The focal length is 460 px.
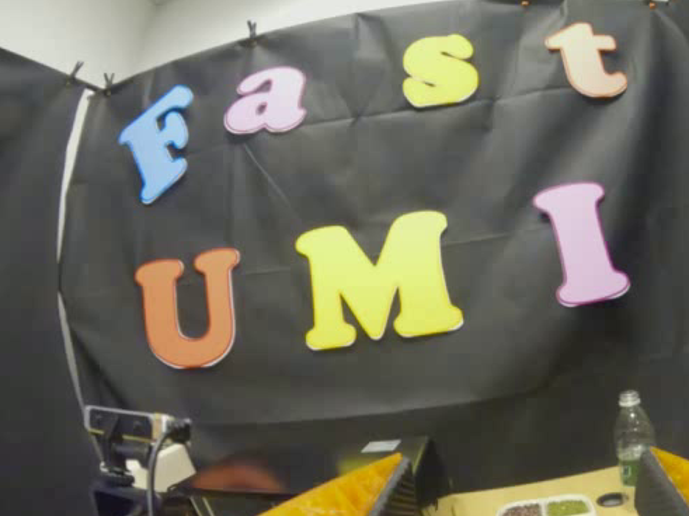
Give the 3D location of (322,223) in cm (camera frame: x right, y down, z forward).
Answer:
(-5.6, -9.1, 107.6)

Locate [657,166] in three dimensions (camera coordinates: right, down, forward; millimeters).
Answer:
(729, -273, 868)

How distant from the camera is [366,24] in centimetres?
118.2

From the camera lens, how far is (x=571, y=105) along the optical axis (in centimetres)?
96.6

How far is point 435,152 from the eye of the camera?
104.5 cm

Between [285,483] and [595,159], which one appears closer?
[285,483]

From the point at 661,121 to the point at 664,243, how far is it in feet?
1.249

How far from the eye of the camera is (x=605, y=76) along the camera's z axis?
95.2 cm

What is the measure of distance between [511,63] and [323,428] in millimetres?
1133

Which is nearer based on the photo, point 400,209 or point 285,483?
point 285,483

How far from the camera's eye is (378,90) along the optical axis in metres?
1.122

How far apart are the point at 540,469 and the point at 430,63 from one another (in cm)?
118.1

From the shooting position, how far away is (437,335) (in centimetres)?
94.1

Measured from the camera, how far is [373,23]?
3.869 ft

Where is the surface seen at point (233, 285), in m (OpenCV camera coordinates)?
(-0.277, 0.069, 1.075)

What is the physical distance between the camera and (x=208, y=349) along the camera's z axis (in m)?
1.054

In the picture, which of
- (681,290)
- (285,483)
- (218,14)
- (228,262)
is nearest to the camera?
(285,483)

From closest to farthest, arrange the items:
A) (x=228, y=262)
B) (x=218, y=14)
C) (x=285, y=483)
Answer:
(x=285, y=483)
(x=228, y=262)
(x=218, y=14)

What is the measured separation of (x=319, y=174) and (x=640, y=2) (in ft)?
3.799

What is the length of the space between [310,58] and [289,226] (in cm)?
56.4

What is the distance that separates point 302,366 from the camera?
1002 millimetres

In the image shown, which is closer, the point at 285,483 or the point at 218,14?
the point at 285,483

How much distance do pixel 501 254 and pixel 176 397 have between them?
904mm
